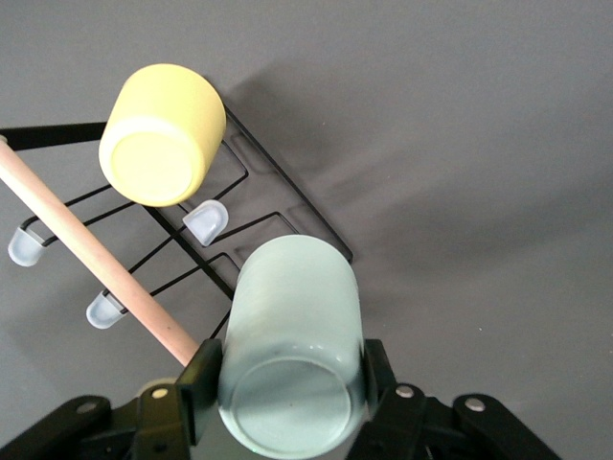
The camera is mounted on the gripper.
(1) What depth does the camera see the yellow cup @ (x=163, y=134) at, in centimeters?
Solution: 19.8 cm.
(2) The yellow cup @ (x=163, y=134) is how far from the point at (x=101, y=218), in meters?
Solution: 0.235 m.
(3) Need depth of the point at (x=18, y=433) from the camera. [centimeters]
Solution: 49.6 cm.
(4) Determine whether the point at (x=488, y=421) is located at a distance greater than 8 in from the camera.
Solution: No.
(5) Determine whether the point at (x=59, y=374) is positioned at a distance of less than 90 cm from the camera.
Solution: Yes.
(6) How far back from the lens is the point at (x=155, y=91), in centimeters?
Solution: 21.2 cm.
